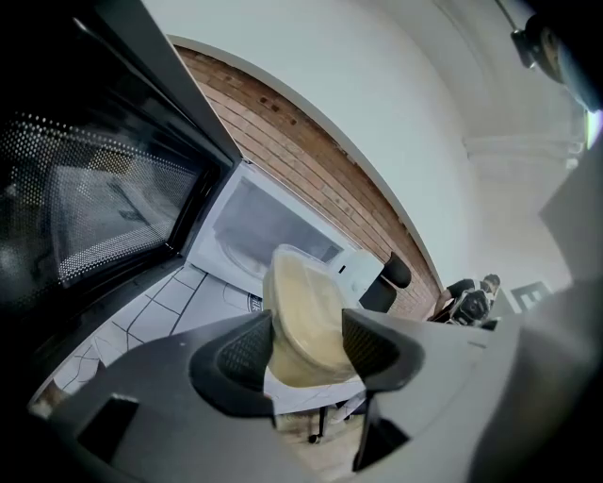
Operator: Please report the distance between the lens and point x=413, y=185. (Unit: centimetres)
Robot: 74.7
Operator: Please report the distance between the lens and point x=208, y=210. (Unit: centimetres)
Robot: 22.0
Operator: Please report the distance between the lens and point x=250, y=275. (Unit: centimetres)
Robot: 30.9
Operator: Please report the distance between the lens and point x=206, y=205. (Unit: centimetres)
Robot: 20.1
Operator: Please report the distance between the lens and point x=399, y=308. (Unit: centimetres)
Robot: 132.5
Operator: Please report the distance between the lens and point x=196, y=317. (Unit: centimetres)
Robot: 18.2
